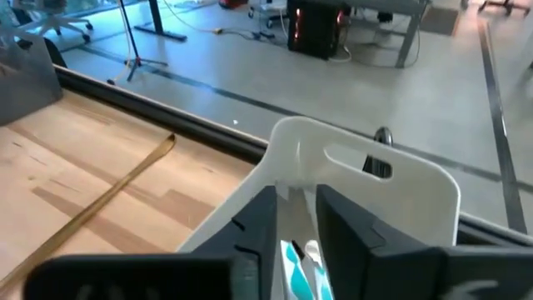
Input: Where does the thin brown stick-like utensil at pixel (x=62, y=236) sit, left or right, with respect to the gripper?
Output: left
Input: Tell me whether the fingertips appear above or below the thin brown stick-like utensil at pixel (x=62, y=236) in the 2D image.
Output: above
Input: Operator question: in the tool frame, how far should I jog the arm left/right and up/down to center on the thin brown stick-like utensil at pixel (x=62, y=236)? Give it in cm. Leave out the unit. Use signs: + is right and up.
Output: [-19.0, -9.3]
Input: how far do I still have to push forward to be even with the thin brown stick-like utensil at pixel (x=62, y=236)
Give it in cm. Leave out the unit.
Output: 9.1
